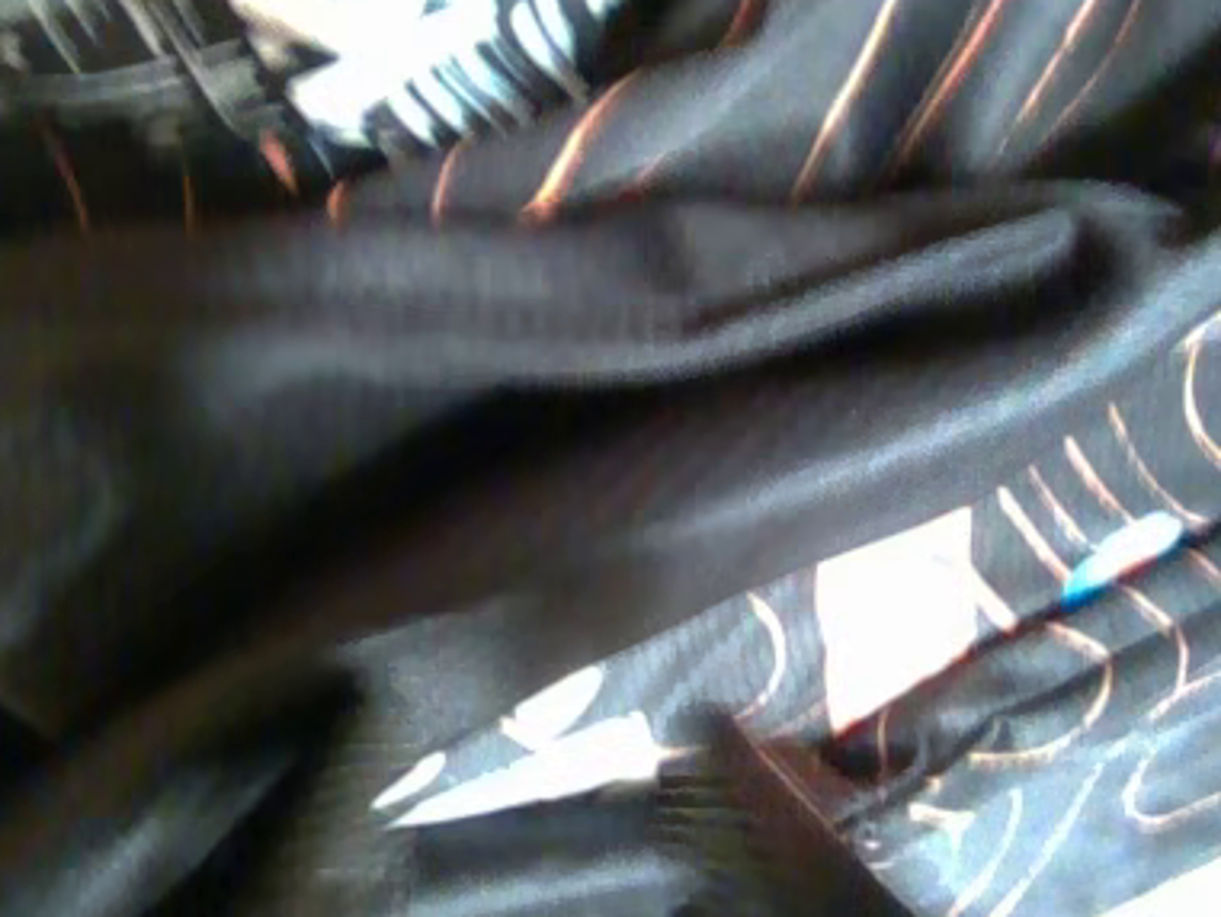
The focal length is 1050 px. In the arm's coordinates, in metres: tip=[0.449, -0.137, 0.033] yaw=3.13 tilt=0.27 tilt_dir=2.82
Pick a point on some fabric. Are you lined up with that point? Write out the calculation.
Fabric: pixel (914, 395)
Spot straight below the gripper: (518, 686)
Offset right in the image ~ 0.036 m
Offset up in the image ~ 0.028 m
Image right, in the arm's axes = (cos(yaw), sin(yaw)) = (cos(3.13), sin(3.13)) = (-1.000, 0.012)
Image up, in the arm's axes = (-sin(yaw), cos(yaw)) = (-0.012, -1.000)
Move = offset right * image right + offset up * image up = 0.036 * (-1.000, 0.012) + 0.028 * (-0.012, -1.000) = (-0.036, -0.028) m
Target = tip + move = (0.449, -0.137) + (-0.036, -0.028) = (0.413, -0.165) m
Distance to move = sqrt((-0.036)**2 + (-0.028)**2) = 0.046 m
Lined up (within 0.02 m)? 0.046 >= 0.02, so no
